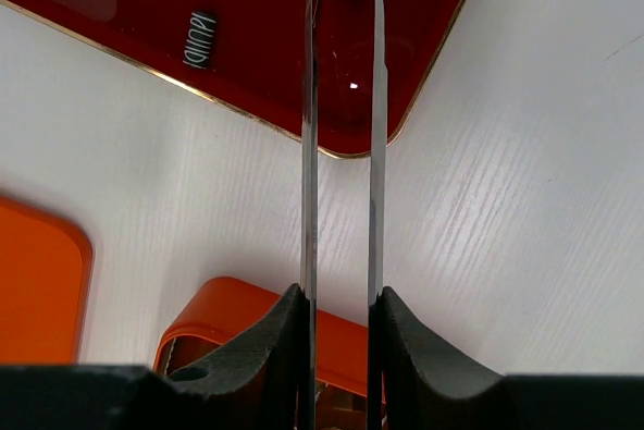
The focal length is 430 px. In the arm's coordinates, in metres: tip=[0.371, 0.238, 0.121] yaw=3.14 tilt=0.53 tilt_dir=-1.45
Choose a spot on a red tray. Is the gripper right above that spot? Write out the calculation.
Red tray: at (136, 21)
Spot straight below the gripper: (358, 212)
Error right in the image ~ -0.112 m
Error up in the image ~ 0.101 m
Image right, in the arm's axes = (cos(yaw), sin(yaw)) = (cos(3.14), sin(3.14)) = (-1.000, 0.002)
Image up, in the arm's axes = (-sin(yaw), cos(yaw)) = (-0.002, -1.000)
Move = error right * image right + error up * image up = -0.112 * (-1.000, 0.002) + 0.101 * (-0.002, -1.000) = (0.112, -0.101) m
Goal = tip + move = (0.371, 0.238) + (0.112, -0.101) = (0.483, 0.137) m
Length of the move = sqrt(0.112**2 + (-0.101)**2) = 0.151 m
Lined up (within 0.02 m)? 0.151 >= 0.02, so no
